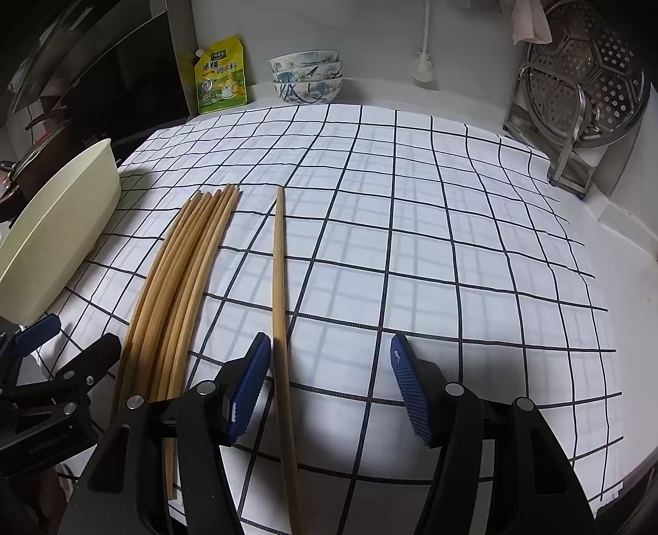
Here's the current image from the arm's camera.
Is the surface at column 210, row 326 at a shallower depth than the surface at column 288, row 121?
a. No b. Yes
b

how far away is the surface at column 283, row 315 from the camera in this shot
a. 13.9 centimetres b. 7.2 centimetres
a

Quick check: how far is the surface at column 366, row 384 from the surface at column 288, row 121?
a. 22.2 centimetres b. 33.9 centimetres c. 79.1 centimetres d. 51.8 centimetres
b

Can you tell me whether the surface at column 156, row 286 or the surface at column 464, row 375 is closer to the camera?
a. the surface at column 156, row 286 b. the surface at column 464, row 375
b

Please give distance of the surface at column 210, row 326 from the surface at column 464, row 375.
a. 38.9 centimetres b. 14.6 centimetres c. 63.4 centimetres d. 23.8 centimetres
b

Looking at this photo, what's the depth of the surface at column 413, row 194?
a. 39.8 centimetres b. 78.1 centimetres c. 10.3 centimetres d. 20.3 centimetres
d

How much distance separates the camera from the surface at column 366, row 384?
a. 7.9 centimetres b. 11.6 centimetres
b

